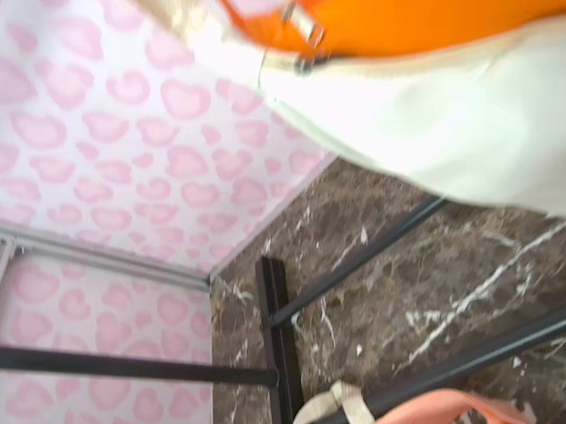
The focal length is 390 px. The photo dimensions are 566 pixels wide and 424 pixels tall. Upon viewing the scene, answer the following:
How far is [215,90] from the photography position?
1.910ft

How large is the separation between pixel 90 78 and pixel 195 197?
26.7 centimetres

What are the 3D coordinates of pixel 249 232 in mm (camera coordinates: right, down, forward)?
(-67, 40, 827)

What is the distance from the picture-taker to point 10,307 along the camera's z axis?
704mm

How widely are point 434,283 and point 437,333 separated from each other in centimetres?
5.0

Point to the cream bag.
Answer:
(526, 117)

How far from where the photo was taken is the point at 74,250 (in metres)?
0.773

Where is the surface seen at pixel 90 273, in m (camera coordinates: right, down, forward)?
(-0.373, 0.112, 0.787)

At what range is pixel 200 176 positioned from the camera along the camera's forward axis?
714 mm

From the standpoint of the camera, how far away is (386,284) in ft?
1.561

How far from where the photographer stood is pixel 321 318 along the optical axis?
0.567m

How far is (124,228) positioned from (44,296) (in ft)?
0.568

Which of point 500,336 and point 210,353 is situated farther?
point 210,353

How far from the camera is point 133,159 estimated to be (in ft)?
2.210

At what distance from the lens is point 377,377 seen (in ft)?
1.442

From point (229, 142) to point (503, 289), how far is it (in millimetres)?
461
